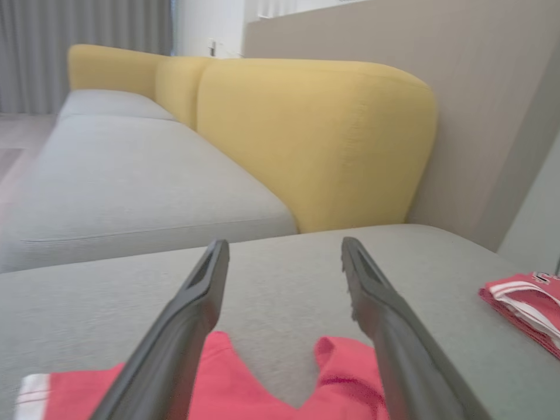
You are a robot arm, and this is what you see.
Q1. Depth of the point at (26,24) from the viewer? A rough figure will do.
A1. approx. 8 feet

Q2. The point at (142,93) or the point at (305,55): which one is farther away from the camera?
A2. the point at (142,93)

Q3. Which one's further back, the point at (201,214) or the point at (287,191)?
A3. the point at (287,191)

Q4. From the camera, how far is the point at (256,36)? A rough figure will do.
A4. approx. 5 feet

Q5. Give me the depth of the point at (99,104). A rough figure will do.
A5. approx. 5 feet

Q6. Compute the norm of the vector from the point at (287,191) to the point at (99,104). A rough figure will do.
A6. approx. 5 feet

Q7. Determine the distance from the point at (142,93) to the point at (256,36). A rough figure will do.
A7. approx. 4 feet

